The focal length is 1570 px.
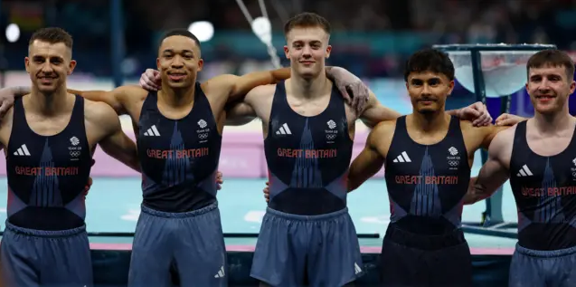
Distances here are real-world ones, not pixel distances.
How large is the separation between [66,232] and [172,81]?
0.91 metres

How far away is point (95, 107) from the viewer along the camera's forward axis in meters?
7.91

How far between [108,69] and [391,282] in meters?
29.3

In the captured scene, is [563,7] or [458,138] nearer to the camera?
[458,138]

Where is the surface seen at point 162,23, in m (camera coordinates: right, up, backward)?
(-3.09, 2.93, -38.53)

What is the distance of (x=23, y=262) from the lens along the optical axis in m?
7.65

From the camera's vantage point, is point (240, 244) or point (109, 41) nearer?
point (240, 244)

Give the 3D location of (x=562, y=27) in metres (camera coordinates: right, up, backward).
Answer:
(6.04, 2.54, -34.41)

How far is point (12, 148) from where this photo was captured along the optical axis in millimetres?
7726

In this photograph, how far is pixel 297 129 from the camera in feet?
25.5

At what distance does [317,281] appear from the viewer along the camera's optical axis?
772cm

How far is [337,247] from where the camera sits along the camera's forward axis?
25.4 feet

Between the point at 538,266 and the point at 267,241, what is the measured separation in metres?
1.36

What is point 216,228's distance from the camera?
7961 millimetres

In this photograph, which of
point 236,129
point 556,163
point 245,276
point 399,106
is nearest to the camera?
point 556,163

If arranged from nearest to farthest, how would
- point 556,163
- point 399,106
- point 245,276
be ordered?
point 556,163, point 245,276, point 399,106

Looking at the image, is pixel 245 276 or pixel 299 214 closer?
pixel 299 214

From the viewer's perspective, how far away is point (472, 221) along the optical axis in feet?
39.2

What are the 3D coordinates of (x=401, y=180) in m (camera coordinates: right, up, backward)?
(0.55, -0.18, -7.61)

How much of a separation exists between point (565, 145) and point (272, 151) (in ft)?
4.82

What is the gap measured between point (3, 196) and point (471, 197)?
21.8 ft

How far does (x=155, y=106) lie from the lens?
314 inches

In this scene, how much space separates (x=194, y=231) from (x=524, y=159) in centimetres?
168
